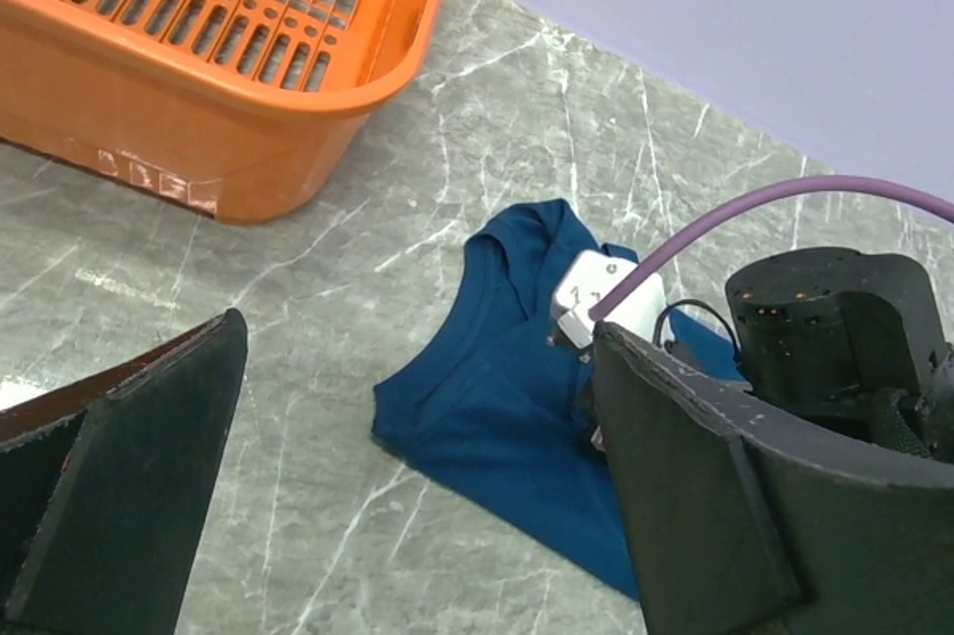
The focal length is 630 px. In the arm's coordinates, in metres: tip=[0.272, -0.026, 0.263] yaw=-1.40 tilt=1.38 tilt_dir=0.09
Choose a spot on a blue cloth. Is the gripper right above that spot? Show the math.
Blue cloth: at (481, 417)
Going straight down, the gripper lands at: (246, 475)
Offset right in the image ≈ 0.136 m
Offset up in the image ≈ 0.042 m
Image right, in the arm's axes = (cos(yaw), sin(yaw)) = (cos(-1.40), sin(-1.40)) = (0.170, -0.985)
Image up, in the arm's axes = (-sin(yaw), cos(yaw)) = (0.985, 0.170)
Move = offset right * image right + offset up * image up = 0.136 * (0.170, -0.985) + 0.042 * (0.985, 0.170) = (0.064, -0.127) m
Target = tip + move = (0.272, -0.026) + (0.064, -0.127) = (0.336, -0.153) m
Length of the move = sqrt(0.064^2 + (-0.127)^2) = 0.142 m
Lined up (within 0.02 m)? 0.142 >= 0.02, so no
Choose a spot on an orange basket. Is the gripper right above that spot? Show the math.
Orange basket: at (191, 35)
Going straight down, the gripper lands at: (246, 475)
Offset right in the image ≈ -0.087 m
Offset up in the image ≈ 0.284 m
Image right, in the arm's axes = (cos(yaw), sin(yaw)) = (cos(-1.40), sin(-1.40)) = (0.170, -0.985)
Image up, in the arm's axes = (-sin(yaw), cos(yaw)) = (0.985, 0.170)
Move = offset right * image right + offset up * image up = -0.087 * (0.170, -0.985) + 0.284 * (0.985, 0.170) = (0.265, 0.134) m
Target = tip + move = (0.272, -0.026) + (0.265, 0.134) = (0.537, 0.108) m
Length of the move = sqrt(0.265^2 + 0.134^2) = 0.297 m
Lined up (within 0.02 m)? 0.297 >= 0.02, so no
